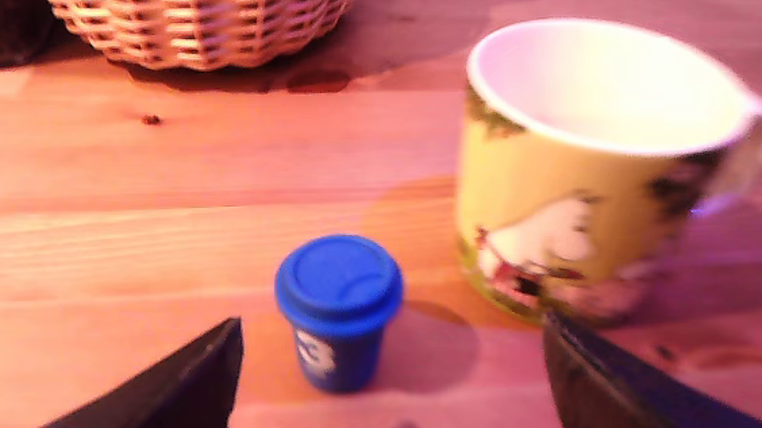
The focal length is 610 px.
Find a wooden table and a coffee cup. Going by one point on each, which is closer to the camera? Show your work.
Wooden table: pixel (131, 220), depth: about 24.5 cm
Coffee cup: pixel (589, 174), depth: about 16.3 cm
Comparison: 16.3 < 24.5
Closer to the camera: coffee cup
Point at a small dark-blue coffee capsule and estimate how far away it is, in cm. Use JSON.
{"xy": [337, 311], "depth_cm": 15.6}
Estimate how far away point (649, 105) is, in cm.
21.0
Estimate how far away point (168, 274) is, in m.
0.222
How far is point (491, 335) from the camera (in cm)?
20.5
